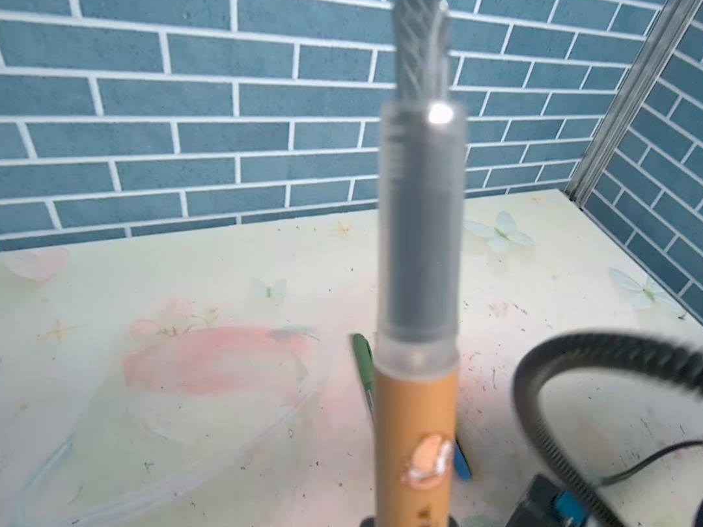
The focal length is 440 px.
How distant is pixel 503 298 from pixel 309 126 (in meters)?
0.321

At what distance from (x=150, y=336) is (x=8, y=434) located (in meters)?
0.122

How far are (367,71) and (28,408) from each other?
1.471 feet

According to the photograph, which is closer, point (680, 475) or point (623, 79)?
point (680, 475)

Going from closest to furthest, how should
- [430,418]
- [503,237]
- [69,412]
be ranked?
1. [430,418]
2. [69,412]
3. [503,237]

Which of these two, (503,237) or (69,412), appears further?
(503,237)

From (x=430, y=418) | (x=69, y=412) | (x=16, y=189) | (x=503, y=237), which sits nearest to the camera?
(x=430, y=418)

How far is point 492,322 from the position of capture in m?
0.530

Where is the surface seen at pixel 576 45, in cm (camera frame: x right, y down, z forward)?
(33.1, -29.7, 61.5)

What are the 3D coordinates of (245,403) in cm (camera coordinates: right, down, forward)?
(-9.4, 12.1, 41.5)

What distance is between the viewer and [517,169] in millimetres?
737

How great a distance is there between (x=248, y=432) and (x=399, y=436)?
36.8 cm

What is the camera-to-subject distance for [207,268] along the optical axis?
52.5 centimetres

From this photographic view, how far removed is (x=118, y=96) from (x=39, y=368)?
0.794 ft

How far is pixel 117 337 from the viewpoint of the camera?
1.469 feet

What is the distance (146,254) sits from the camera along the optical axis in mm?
526

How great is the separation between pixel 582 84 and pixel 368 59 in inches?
15.06

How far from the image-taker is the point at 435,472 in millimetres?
61

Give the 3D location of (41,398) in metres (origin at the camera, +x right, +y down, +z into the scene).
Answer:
(-0.255, 0.106, 0.398)

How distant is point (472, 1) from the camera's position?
0.517 metres

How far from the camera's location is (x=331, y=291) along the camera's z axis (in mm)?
526

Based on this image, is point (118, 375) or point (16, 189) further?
point (16, 189)

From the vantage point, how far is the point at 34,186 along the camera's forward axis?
1.579ft
